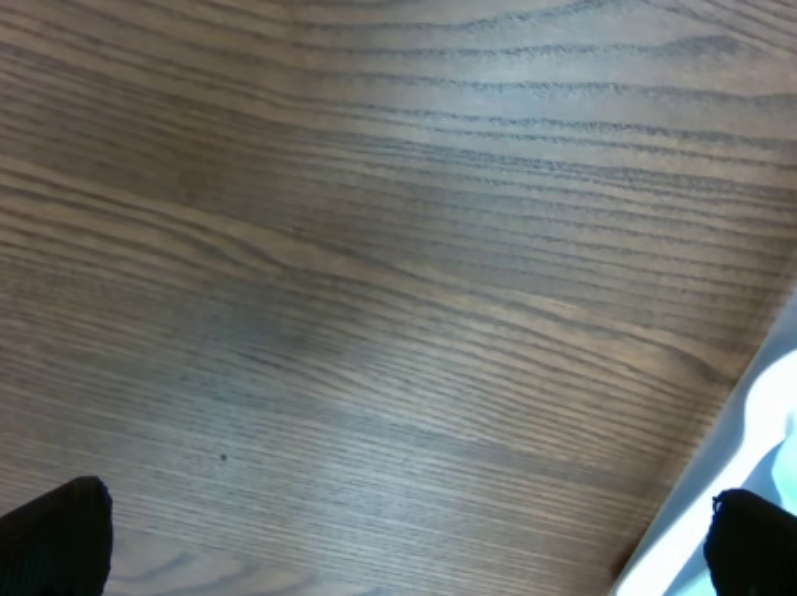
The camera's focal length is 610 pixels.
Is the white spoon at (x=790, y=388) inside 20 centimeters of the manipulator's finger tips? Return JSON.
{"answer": false}
